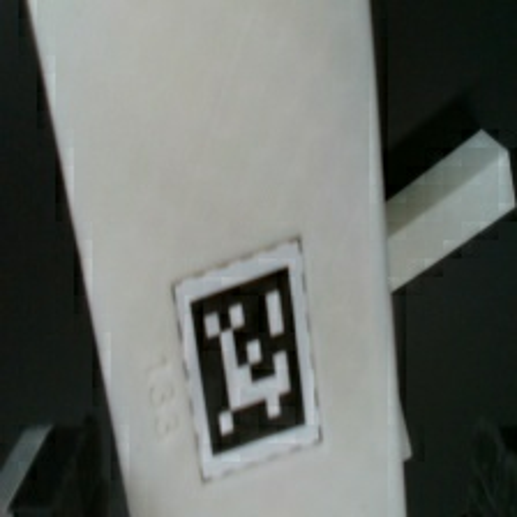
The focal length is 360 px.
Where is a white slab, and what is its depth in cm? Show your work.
Pixel: (195, 137)
Edges: (85, 268), (384, 246)
Span in the image = √((384 − 85)² + (268 − 246)²) = 300 px
True span ≈ 5.6 cm
Distance = focal length × true span / span in the image = 360 × 5.6 / 300 = 6.7 cm
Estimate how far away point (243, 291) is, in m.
0.070
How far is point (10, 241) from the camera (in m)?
0.261
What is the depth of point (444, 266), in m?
0.251
